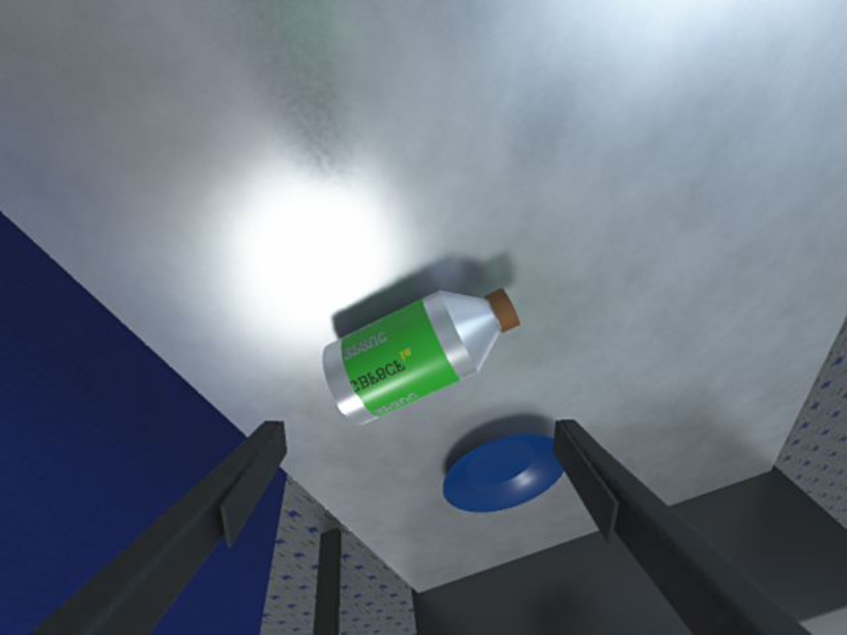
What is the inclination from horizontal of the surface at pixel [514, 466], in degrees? 0
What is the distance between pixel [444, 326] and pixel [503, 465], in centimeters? 27
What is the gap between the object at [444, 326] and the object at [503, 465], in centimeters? 13
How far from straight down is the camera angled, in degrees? 35
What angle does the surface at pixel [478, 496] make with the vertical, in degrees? 60
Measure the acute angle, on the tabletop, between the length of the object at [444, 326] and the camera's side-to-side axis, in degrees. 25
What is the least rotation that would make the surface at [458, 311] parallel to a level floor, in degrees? 69
